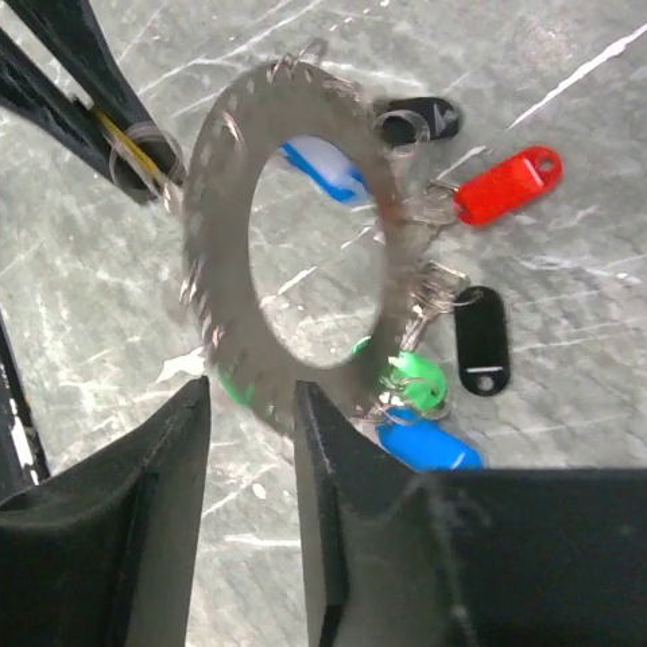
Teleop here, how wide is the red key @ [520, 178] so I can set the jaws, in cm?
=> roughly 2 cm
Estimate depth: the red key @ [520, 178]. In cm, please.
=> 25 cm from the camera.
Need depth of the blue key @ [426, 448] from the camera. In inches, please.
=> Roughly 10 in from the viewpoint.
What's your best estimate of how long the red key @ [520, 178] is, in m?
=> Roughly 0.05 m.
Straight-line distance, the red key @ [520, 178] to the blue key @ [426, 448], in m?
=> Approximately 0.12 m.
